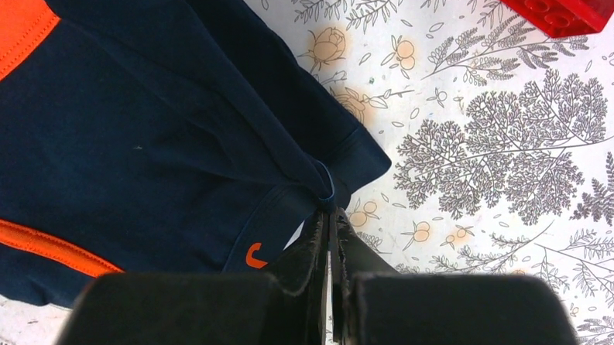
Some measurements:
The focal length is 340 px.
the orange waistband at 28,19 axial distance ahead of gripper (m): 0.07
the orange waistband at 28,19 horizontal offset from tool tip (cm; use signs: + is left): 14
